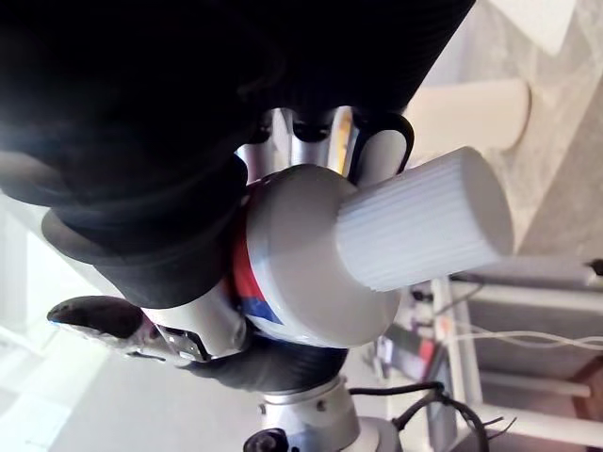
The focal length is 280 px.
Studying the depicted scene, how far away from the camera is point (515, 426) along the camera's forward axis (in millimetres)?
687

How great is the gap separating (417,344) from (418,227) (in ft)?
3.209

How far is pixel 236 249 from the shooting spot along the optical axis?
0.079 metres

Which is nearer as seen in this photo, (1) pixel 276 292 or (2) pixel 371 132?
(1) pixel 276 292

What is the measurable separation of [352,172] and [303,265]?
0.174 ft

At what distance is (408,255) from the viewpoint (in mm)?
69

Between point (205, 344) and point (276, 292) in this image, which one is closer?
point (276, 292)

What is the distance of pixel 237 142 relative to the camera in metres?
0.061

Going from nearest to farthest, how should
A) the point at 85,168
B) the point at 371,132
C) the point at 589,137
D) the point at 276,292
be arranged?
the point at 85,168, the point at 276,292, the point at 371,132, the point at 589,137

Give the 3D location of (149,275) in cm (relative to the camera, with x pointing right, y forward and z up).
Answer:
(-3.4, 6.7, -0.9)

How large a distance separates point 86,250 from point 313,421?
17.5 centimetres

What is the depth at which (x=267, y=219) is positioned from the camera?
0.074 metres

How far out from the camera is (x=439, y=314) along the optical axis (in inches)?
35.18

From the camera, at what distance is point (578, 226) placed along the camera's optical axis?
25.2cm

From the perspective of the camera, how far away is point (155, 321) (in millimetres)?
87

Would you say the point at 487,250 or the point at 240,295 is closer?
the point at 487,250

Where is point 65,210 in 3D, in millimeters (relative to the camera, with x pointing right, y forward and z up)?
(-43, 53, 5)

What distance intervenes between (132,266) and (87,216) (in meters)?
0.014

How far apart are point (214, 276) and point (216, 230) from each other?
0.055ft

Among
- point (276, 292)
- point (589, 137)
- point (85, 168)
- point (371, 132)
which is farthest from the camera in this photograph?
point (589, 137)

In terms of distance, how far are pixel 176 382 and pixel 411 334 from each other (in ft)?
3.327

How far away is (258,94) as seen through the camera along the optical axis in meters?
0.065

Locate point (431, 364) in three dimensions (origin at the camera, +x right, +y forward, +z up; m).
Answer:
(0.447, 0.928, -0.408)
